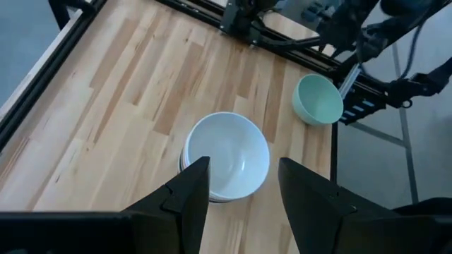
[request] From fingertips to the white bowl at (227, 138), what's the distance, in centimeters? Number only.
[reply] 33.0
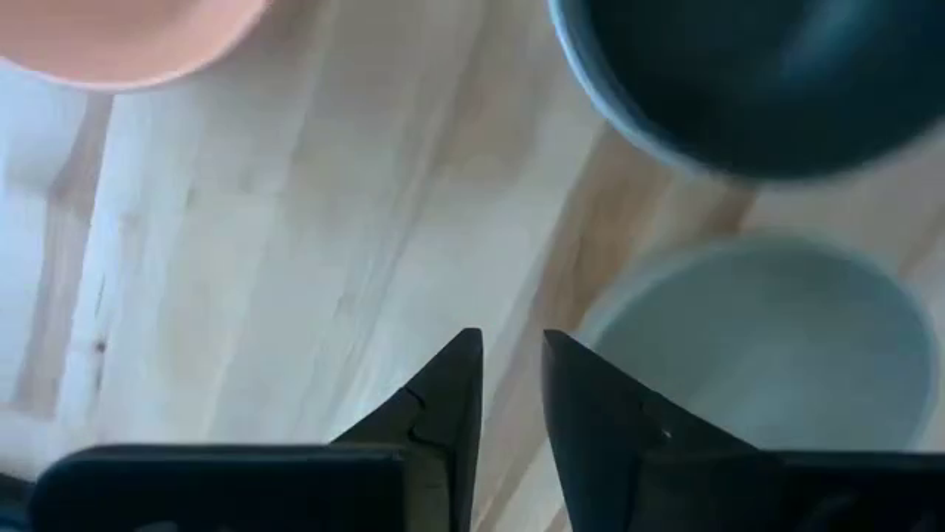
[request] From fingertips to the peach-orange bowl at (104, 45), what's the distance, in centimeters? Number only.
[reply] 19.5
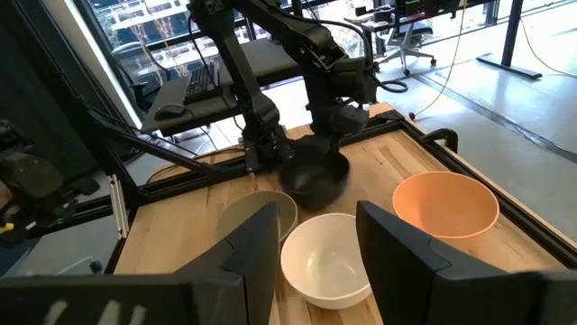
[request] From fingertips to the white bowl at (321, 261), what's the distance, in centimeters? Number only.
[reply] 39.5
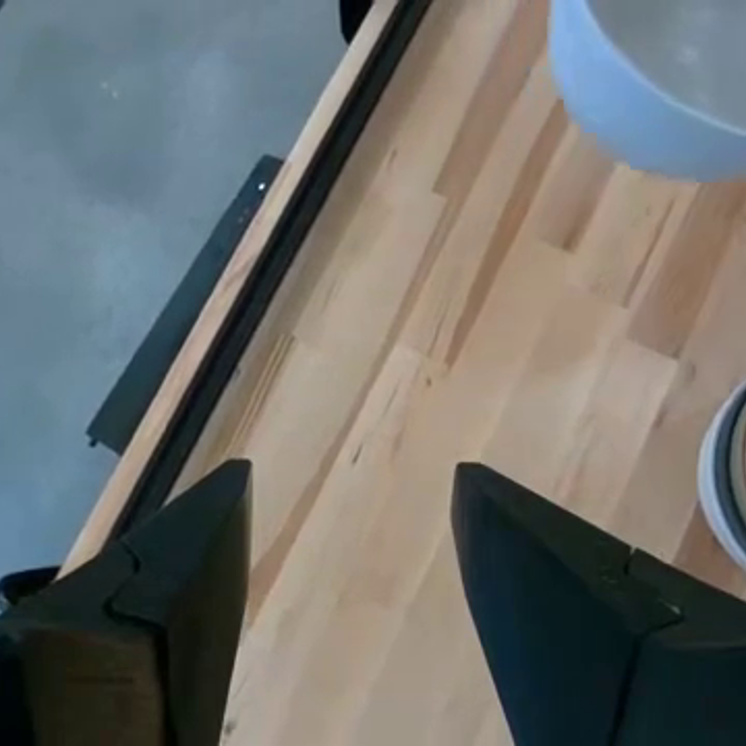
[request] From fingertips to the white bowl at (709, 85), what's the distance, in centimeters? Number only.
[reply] 31.6
